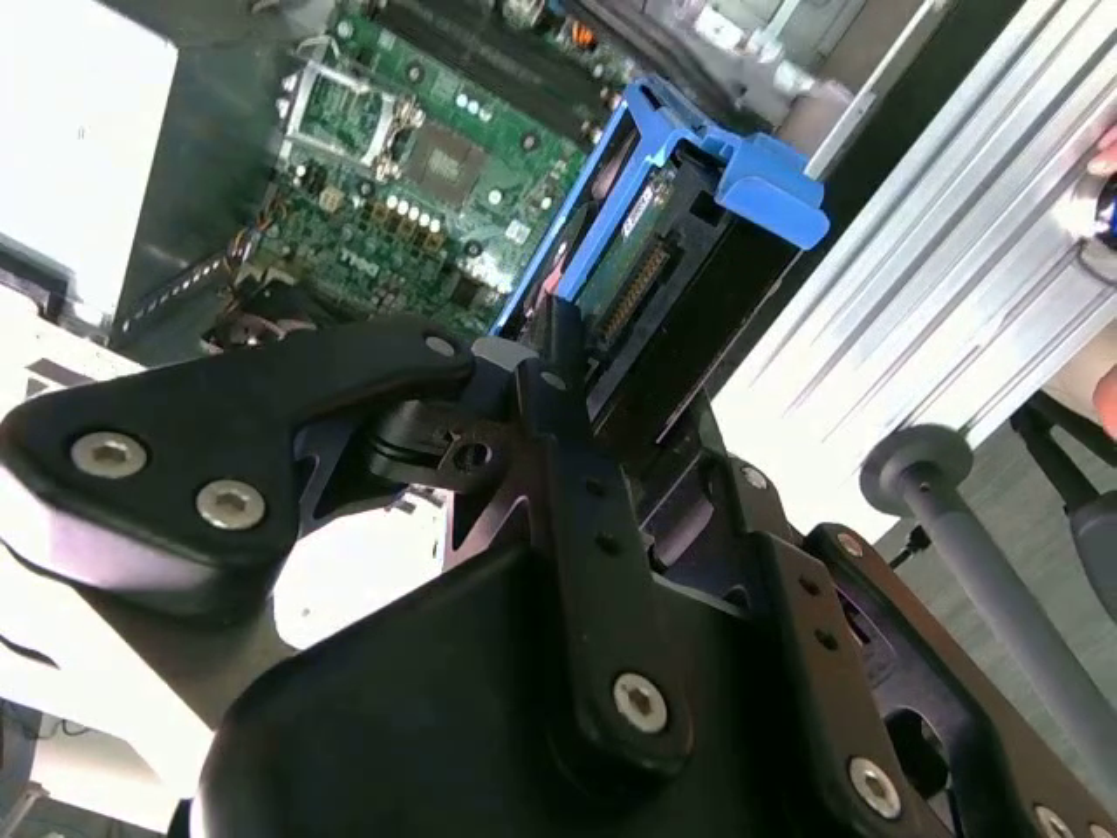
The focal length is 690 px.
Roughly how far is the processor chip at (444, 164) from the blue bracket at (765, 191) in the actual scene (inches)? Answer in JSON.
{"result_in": 13.2}
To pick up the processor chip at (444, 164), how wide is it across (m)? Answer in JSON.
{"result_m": 0.043}
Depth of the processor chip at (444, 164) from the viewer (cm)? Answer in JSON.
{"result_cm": 41.6}
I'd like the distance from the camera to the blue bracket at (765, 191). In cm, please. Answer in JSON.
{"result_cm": 11.8}
